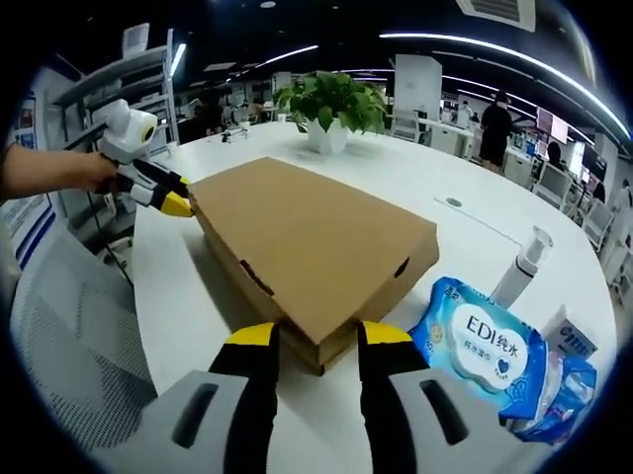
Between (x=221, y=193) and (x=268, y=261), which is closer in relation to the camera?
(x=268, y=261)

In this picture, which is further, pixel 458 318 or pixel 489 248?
pixel 489 248

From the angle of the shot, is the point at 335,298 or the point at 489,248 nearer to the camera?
the point at 335,298

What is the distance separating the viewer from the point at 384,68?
13.976 feet

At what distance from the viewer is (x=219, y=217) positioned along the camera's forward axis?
184 millimetres

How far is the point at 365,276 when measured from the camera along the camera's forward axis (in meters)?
0.124

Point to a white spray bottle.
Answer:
(522, 265)

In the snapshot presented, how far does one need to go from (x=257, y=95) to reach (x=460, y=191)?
662.1cm

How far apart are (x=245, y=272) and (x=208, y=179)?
206mm

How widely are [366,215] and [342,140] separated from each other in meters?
0.587

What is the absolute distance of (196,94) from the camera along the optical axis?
171.63 inches

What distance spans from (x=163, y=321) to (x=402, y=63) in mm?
6267

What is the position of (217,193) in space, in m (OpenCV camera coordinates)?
(-0.121, -0.049, 0.228)

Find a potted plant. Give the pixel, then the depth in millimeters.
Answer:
(331, 104), 541 millimeters

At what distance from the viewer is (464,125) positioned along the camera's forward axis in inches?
142.09

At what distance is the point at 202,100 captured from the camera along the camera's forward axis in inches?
170.20

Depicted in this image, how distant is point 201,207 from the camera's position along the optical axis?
0.670 ft

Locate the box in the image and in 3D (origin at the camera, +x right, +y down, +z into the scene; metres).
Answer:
(312, 232), at (-0.004, 0.000, 0.160)

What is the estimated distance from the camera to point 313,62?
4.706 meters

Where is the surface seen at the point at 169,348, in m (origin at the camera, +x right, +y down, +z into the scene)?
(-0.159, 0.124, 0.156)
